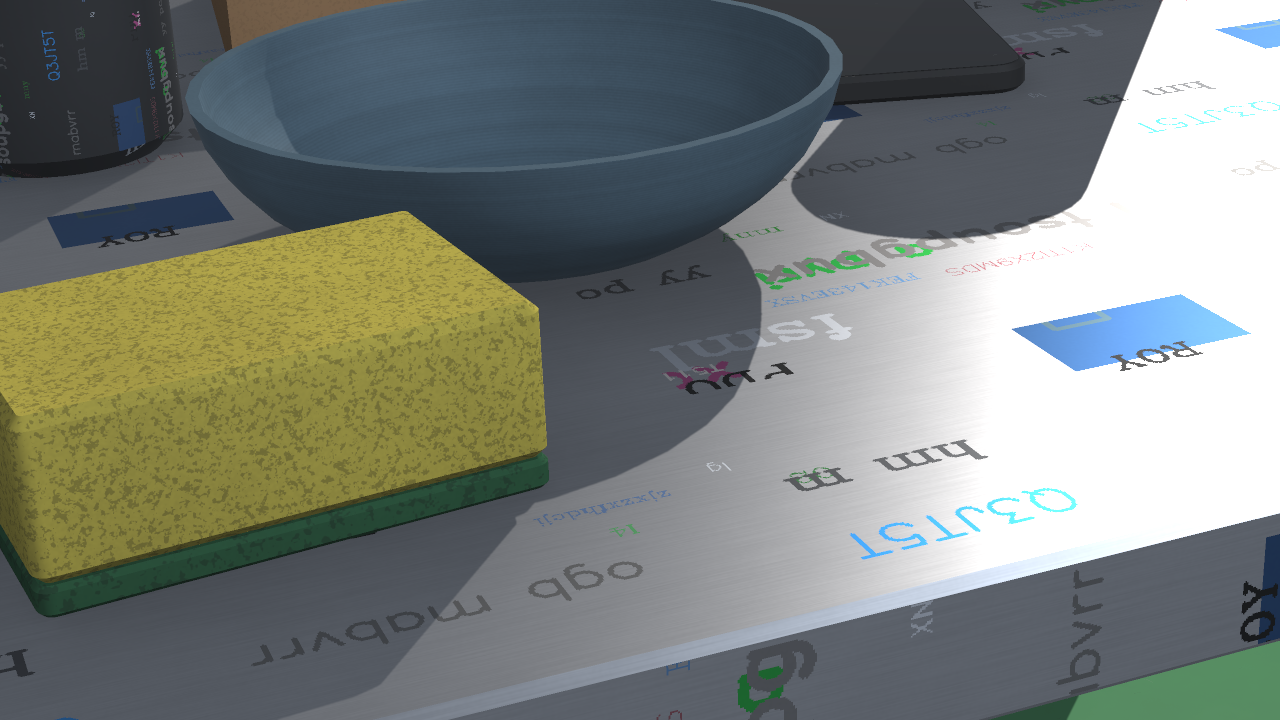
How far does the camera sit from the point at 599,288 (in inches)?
19.84

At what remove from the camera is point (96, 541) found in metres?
0.373

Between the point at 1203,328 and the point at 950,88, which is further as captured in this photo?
the point at 950,88

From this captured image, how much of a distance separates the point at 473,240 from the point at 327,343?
0.289 feet

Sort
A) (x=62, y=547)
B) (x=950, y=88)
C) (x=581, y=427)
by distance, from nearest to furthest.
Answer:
(x=62, y=547), (x=581, y=427), (x=950, y=88)

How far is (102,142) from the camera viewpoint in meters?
0.589

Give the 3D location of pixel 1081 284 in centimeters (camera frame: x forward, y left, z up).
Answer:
(49.4, -9.7, 1.7)

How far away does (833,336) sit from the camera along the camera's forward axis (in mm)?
473

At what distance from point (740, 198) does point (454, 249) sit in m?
0.086

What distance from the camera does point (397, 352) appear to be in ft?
1.273

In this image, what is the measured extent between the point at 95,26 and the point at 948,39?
24.1 centimetres

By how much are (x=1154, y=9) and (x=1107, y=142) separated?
137mm

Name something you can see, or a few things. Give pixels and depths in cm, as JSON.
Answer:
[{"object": "sponge", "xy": [257, 406], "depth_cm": 37.9}]

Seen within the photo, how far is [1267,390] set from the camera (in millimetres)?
439

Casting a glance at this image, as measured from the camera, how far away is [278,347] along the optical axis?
0.384 m

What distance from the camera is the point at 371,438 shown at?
39.1 centimetres

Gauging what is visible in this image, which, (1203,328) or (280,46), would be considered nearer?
(1203,328)

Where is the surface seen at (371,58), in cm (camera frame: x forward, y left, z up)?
(58.0, 6.9, 7.8)
